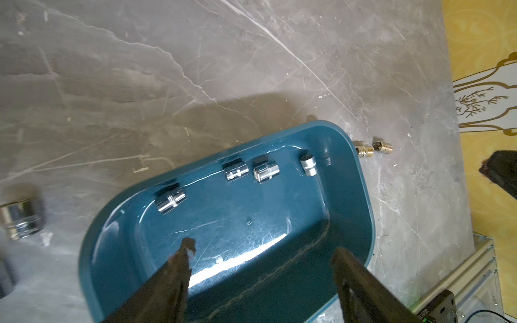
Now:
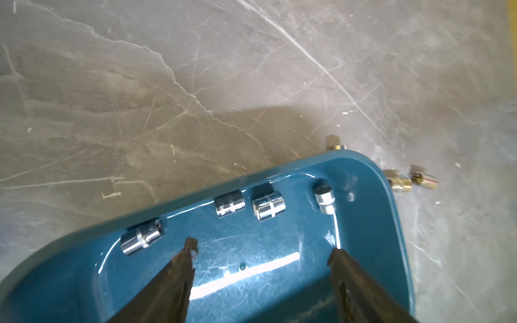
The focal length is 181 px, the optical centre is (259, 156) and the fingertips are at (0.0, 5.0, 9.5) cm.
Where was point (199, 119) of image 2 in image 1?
[205, 106]
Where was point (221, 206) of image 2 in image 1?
[230, 173]
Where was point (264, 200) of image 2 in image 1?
[262, 166]
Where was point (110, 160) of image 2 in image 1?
[137, 141]
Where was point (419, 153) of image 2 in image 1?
[379, 126]
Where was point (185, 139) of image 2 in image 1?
[196, 122]
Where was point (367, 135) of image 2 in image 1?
[338, 114]
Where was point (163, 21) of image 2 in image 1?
[170, 26]
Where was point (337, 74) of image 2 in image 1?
[312, 65]
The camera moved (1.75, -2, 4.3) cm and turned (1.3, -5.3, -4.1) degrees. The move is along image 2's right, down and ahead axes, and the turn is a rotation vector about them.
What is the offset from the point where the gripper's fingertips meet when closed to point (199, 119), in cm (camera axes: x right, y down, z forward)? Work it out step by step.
In image 1: (205, 106)
Lens distortion: small
With the camera's turn undone = (205, 106) rotated by (-1.3, 5.3, 4.1) degrees = (226, 108)
Disparity in x = 226 - 199 = 27 px
Pixels from centre = 226 - 259 = -33 px
Depth = (focal length · move right - pixels from centre · move ahead) / disparity = (181 · 1.75 - (-33) · 4.3) / 27 = (316.75 - (-141.9)) / 27 = 458.65 / 27 = 17.0 cm
Right of the camera ≈ -5.6 cm
Down from the camera ≈ -3.3 cm
Offset = (right, down, depth) - fingertips = (-5.6, -3.3, 17.0) - (0.0, 5.0, 9.5) = (-5.6, -8.3, 7.5) cm
Is that point where the fingertips would close? no
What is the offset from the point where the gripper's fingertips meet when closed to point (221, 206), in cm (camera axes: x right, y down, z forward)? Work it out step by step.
In image 1: (230, 173)
Lens distortion: small
With the camera's turn undone = (230, 173) rotated by (-1.3, 5.3, 4.1) degrees = (246, 175)
Disparity in y = 175 - 206 = -31 px
Pixels from centre = 175 - 156 = 19 px
Depth = (focal length · move down - pixels from centre · move ahead) / disparity = (181 · (-2) - 19 · 4.3) / (-31) = (-362 - 81.7) / (-31) = -443.7 / (-31) = 14.3 cm
Right of the camera ≈ -3.0 cm
Down from the camera ≈ 3.7 cm
Offset = (right, down, depth) - fingertips = (-3.0, 3.7, 14.3) - (0.0, 5.0, 9.5) = (-3.0, -1.3, 4.8) cm
Is that point where the fingertips would close? no
